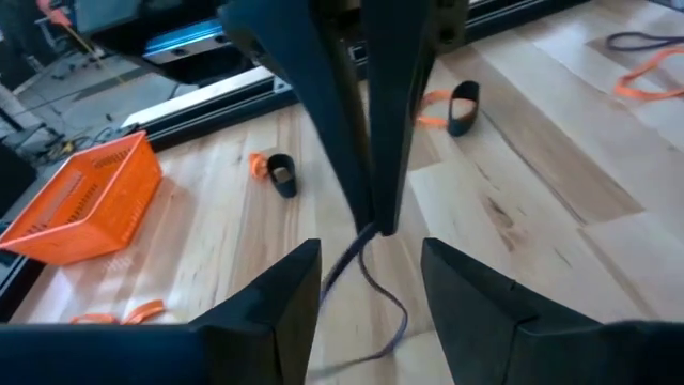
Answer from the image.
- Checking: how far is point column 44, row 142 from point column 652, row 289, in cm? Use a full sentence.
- The distance from point column 44, row 142 to point column 652, row 289 is 450.2cm.
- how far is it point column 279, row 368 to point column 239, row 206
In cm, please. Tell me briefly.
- Point column 279, row 368 and point column 239, row 206 are 30.4cm apart.
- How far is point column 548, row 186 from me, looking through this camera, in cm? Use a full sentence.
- Looking through the camera, point column 548, row 186 is about 25.2cm away.
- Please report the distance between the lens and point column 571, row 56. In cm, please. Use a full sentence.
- From where the picture was taken, point column 571, row 56 is about 35.4cm away.
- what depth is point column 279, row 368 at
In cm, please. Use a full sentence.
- Relative to the camera, point column 279, row 368 sits at a depth of 6.0cm.
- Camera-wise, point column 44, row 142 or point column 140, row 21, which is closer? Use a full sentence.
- Looking at point column 44, row 142 and point column 140, row 21, the camera sits closer to point column 140, row 21.
